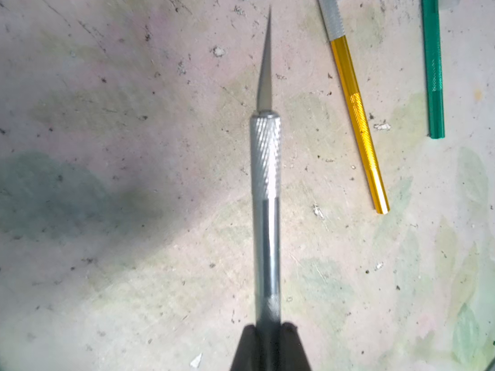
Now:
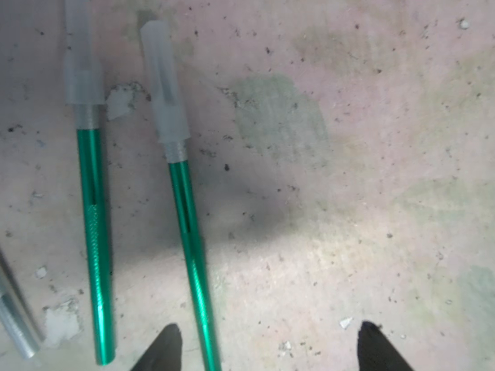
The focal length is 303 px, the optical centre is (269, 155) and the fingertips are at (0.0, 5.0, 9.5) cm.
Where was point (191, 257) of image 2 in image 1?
out of view
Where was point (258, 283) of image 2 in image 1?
[83, 368]
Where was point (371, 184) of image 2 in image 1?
[176, 225]
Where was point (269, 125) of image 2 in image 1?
[35, 208]
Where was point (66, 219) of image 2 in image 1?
out of view
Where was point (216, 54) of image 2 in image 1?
out of view
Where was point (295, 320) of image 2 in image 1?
out of view
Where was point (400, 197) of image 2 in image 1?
[210, 227]
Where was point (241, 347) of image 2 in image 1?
out of view
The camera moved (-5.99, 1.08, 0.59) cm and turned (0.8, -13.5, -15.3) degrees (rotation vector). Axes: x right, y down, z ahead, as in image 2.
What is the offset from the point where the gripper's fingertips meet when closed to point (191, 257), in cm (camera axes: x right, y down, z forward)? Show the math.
In image 1: out of view, so can't triangulate
Estimated depth: about 12.1 cm
Right of the camera: about -3.1 cm
Down from the camera: about 3.8 cm
Offset = (right, down, depth) - fingertips = (-3.1, 3.8, 12.1) - (0.0, 5.0, 9.5) = (-3.1, -1.2, 2.6) cm
Between the fingers? no
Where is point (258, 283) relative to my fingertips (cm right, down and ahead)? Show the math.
In image 1: (83, 368)
Lens distortion: small
Corrected for the turn = (83, 368) rotated by (-0.8, 13.5, 15.3) degrees = (126, 306)
Parallax in x = 126 - 258 = -132 px
Pixels from centre = 126 - 269 = -143 px
Depth = (focal length * move right - pixels from centre * move ahead) / parallax = (303 * (-5.99) - (-143) * 0.59) / (-132) = (-1814.97 - (-84.37)) / (-132) = -1730.6 / (-132) = 13.1 cm
Right of the camera: about -0.5 cm
Down from the camera: about 5.1 cm
Offset = (right, down, depth) - fingertips = (-0.5, 5.1, 13.1) - (0.0, 5.0, 9.5) = (-0.5, 0.1, 3.6) cm
Between the fingers? no
